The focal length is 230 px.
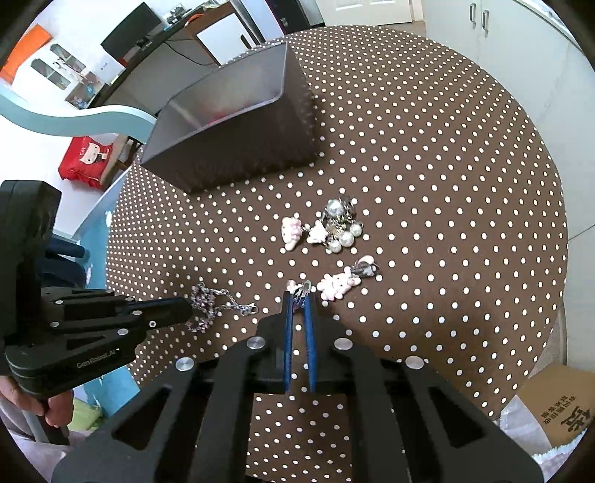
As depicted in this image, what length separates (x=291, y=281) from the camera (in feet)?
0.532

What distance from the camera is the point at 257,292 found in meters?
0.170

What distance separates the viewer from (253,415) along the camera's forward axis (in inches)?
5.62

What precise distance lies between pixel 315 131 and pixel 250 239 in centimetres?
11.3

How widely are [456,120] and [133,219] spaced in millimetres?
406

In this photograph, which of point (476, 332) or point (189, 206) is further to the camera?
point (189, 206)

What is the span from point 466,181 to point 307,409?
0.674 feet

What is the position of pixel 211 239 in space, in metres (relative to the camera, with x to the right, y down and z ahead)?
(-0.079, -0.002, 0.200)

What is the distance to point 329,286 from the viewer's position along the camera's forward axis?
15.1 centimetres

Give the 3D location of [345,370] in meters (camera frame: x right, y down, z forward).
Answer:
(0.016, 0.043, 0.066)

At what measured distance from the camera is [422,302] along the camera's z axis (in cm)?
12.9

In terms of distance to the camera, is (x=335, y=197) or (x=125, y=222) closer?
(x=335, y=197)

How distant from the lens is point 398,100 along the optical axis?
17.4 centimetres

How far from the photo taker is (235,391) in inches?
2.05

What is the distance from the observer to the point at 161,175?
184 mm

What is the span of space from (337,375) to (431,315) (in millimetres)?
94

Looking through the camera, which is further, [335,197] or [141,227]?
[141,227]
